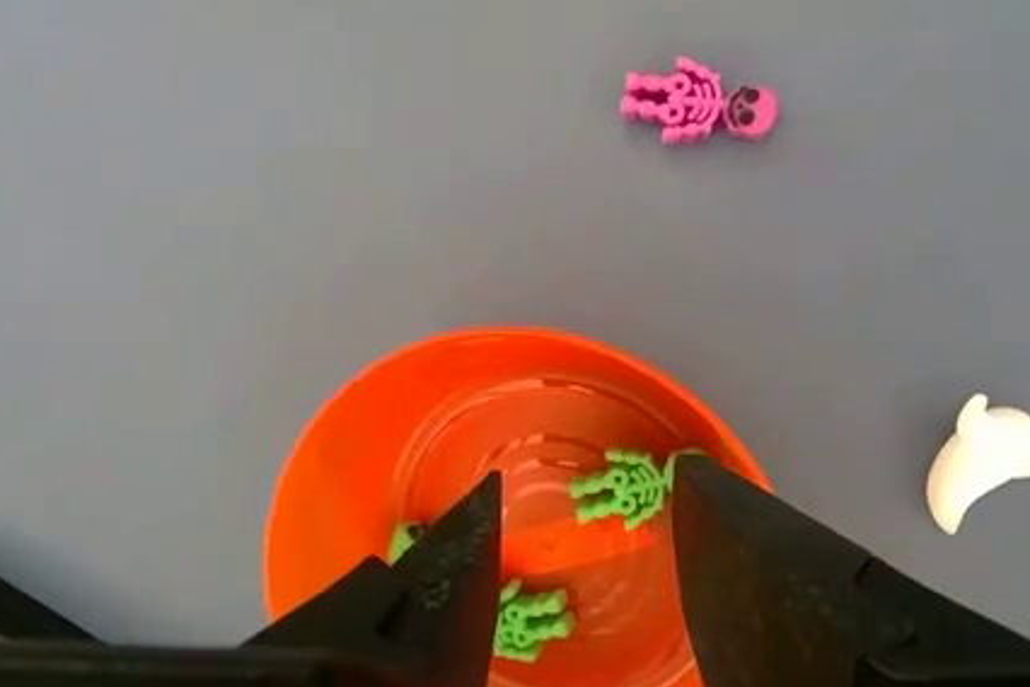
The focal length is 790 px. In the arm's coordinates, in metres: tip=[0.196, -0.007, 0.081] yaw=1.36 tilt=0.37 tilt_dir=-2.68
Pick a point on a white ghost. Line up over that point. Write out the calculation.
White ghost: pixel (990, 455)
Going straight down, the gripper lands at: (618, 415)
Gap right in the image ≈ 0.081 m
Gap up in the image ≈ -0.006 m
Image right, in the arm's axes = (cos(yaw), sin(yaw)) = (cos(1.36), sin(1.36)) = (0.209, 0.978)
Image up, in the arm's axes = (-sin(yaw), cos(yaw)) = (-0.978, 0.209)
Move = gap right × image right + gap up × image up = 0.081 × (0.209, 0.978) + (-0.006) × (-0.978, 0.209) = (0.023, 0.078) m
Goal = tip + move = (0.196, -0.007) + (0.023, 0.078) = (0.219, 0.071) m
Length of the move = √(0.023² + 0.078²) = 0.081 m
Lined up before the move (within 0.02 m)? 0.081 ≥ 0.02, so no
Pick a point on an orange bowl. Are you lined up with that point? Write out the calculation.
Orange bowl: pixel (513, 400)
Going straight down, the gripper lands at: (618, 415)
Gap right in the image ≈ -0.026 m
Gap up in the image ≈ 0.004 m
Image right, in the arm's axes = (cos(yaw), sin(yaw)) = (cos(1.36), sin(1.36)) = (0.209, 0.978)
Image up, in the arm's axes = (-sin(yaw), cos(yaw)) = (-0.978, 0.209)
Move = gap right × image right + gap up × image up = -0.026 × (0.209, 0.978) + 0.004 × (-0.978, 0.209) = (-0.009, -0.025) m
Goal = tip + move = (0.196, -0.007) + (-0.009, -0.025) = (0.187, -0.032) m
Length of the move = √((-0.009)² + (-0.025)²) = 0.027 m
Lined up (within 0.02 m)? 0.027 ≥ 0.02, so no
